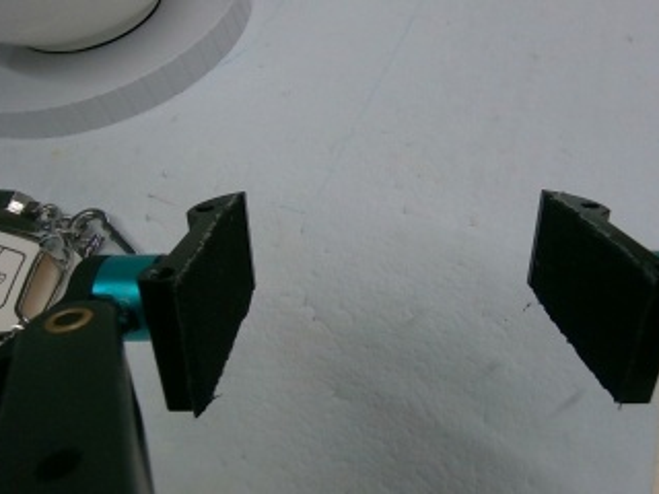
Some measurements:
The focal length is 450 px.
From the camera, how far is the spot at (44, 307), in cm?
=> 14.6 cm.
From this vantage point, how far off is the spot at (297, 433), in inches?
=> 5.0 in.
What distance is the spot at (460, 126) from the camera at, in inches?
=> 7.1 in.
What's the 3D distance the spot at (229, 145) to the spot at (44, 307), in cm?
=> 9.0 cm.
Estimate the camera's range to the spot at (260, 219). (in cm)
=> 16.8 cm.
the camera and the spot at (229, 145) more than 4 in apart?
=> Yes.
